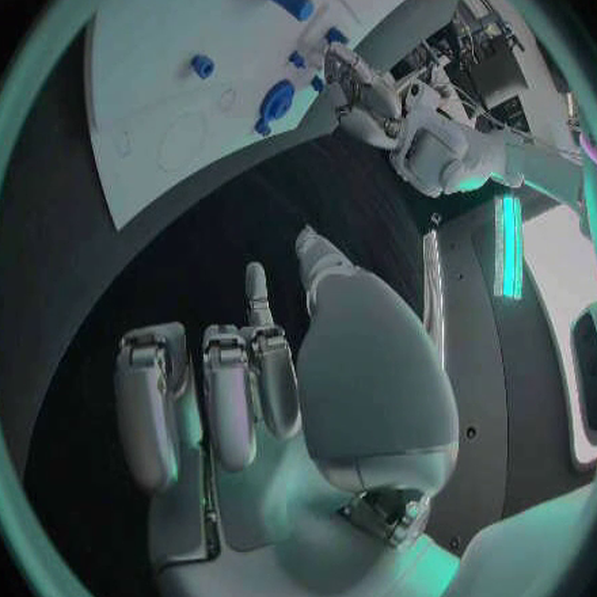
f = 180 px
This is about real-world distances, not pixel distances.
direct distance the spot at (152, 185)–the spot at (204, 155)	7.7 cm
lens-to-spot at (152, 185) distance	14.9 cm
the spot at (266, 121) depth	22.9 cm
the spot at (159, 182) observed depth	15.7 cm
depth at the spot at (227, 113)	16.7 cm
